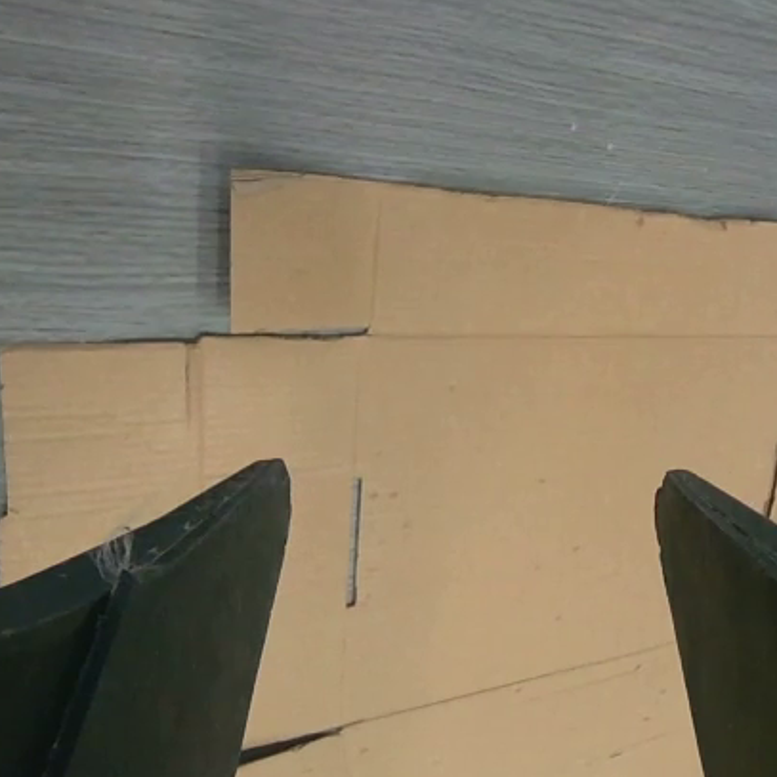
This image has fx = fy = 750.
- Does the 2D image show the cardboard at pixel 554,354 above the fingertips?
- Yes
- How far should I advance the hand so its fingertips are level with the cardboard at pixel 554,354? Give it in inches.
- 5.8 inches
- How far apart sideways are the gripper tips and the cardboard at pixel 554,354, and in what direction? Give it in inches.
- Right 1.5 inches
